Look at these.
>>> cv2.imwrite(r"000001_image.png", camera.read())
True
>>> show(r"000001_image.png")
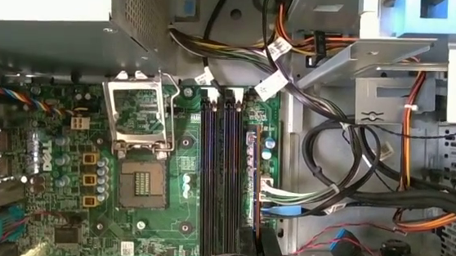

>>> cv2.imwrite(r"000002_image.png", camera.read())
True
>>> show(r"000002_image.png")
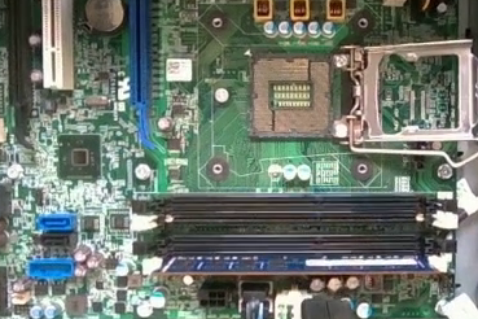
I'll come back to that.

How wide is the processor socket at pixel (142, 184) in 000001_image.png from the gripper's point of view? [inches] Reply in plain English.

Around 1.6 inches across.

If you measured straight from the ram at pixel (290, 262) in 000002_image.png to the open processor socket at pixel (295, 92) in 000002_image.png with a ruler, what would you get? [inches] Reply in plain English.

Best guess: 3.4 inches.

